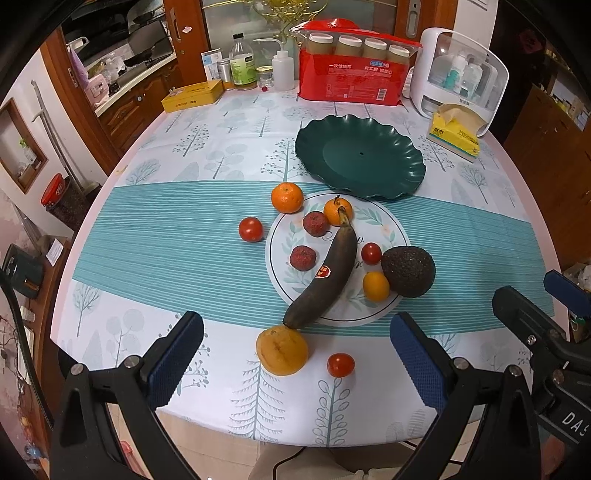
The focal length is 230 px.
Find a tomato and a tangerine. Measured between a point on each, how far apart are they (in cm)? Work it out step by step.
Tomato: at (250, 229), depth ≈ 28.2 cm
Tangerine: at (287, 198), depth ≈ 29.7 cm
Gap in the image plane ≈ 6.3 cm
Depth gap = 29.7 - 28.2 = 1.5 cm
Total distance = sqrt(gap in the image plane^2 + depth gap^2) = sqrt(6.3^2 + 1.5^2) = 6.5 cm
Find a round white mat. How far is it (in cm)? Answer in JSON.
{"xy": [384, 229], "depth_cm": 30.7}
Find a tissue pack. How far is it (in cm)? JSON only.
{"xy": [456, 133], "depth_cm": 36.5}
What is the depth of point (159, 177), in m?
0.379
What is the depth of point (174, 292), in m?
0.270
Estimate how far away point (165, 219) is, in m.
0.328
